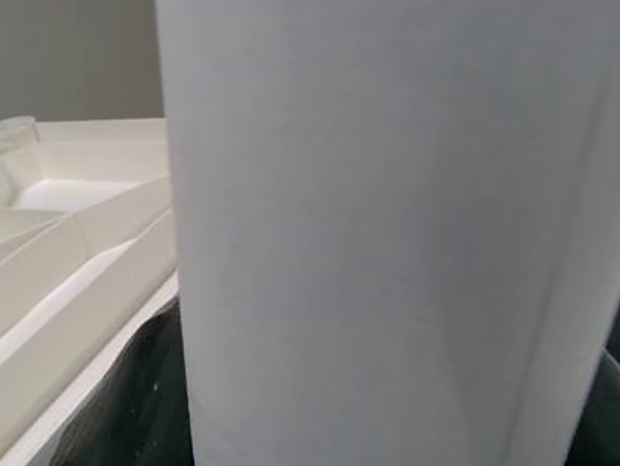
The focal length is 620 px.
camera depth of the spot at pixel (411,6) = 46 millimeters.
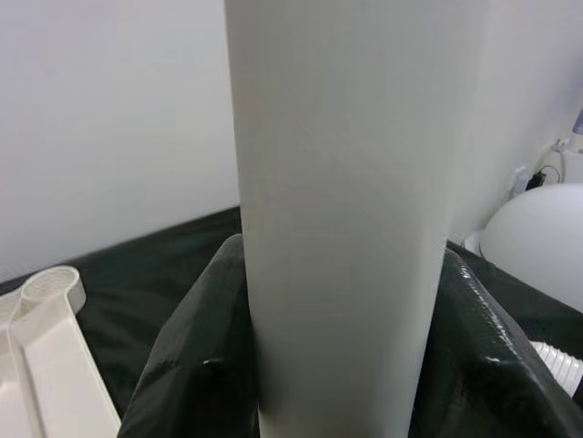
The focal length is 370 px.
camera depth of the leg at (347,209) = 53 millimeters.
